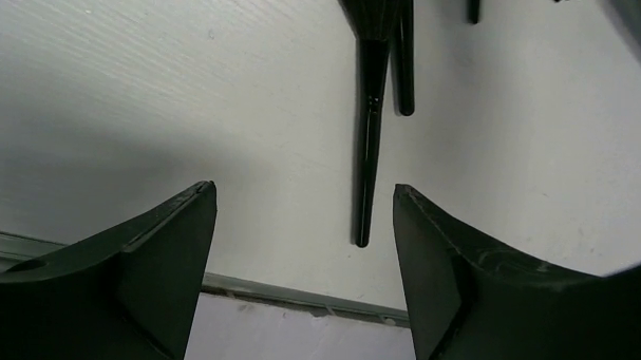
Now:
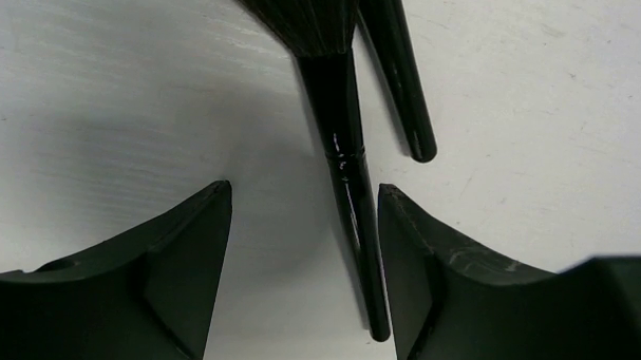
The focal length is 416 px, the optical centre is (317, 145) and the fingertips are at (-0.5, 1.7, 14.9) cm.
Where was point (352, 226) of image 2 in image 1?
[366, 142]
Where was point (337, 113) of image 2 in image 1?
[375, 73]
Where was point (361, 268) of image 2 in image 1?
[362, 177]
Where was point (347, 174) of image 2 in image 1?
[372, 109]
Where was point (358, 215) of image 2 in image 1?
[371, 136]
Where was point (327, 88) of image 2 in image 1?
[374, 58]
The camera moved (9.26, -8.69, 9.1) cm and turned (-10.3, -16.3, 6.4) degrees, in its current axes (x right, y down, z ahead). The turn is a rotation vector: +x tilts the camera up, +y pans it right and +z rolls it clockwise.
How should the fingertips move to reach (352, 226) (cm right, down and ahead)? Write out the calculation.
Same point in image 1: (366, 142)
Lens distortion: small
Without the rotation = (366, 142) rotated by (10.3, 16.3, -6.4) degrees = (491, 49)
Parallax in y = 49 - 226 = -177 px
Pixels from centre = 49 - 145 = -96 px
Depth = (focal length * move down - pixels from centre * move ahead) / parallax = (416 * (-8.69) - (-96) * 9.1) / (-177) = (-3615.04 - (-873.6)) / (-177) = -2741.44 / (-177) = 15.5 cm
Right of the camera = (x - centre x) * depth / focal length = (352 - 317) * 15.5 / 416 = 1.3 cm
Down from the camera = (y - centre y) * depth / focal length = (226 - 145) * 15.5 / 416 = 3.0 cm
Offset = (right, down, depth) - fingertips = (1.3, 3.0, 15.5) - (-0.5, 1.7, 14.9) = (1.8, 1.3, 0.6) cm
Would the fingertips close on that exact spot? maybe
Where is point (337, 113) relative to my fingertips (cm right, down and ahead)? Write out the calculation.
Same point in image 1: (375, 73)
Lens distortion: small
Without the rotation = (375, 73) rotated by (10.3, 16.3, -6.4) degrees = (497, -32)
Parallax in x = 497 - 337 = 160 px
Pixels from centre = 497 - 317 = 180 px
Depth = (focal length * move right - pixels from centre * move ahead) / parallax = (416 * 9.26 - 180 * 9.1) / 160 = (3852.16 - 1638) / 160 = 2214.16 / 160 = 13.8 cm
Right of the camera = (x - centre x) * depth / focal length = (337 - 317) * 13.8 / 416 = 0.7 cm
Down from the camera = (y - centre y) * depth / focal length = (113 - 145) * 13.8 / 416 = -1.1 cm
Offset = (right, down, depth) - fingertips = (0.7, -1.1, 13.8) - (-0.5, 1.7, 14.9) = (1.2, -2.8, -1.1) cm
Would the fingertips close on that exact spot? no
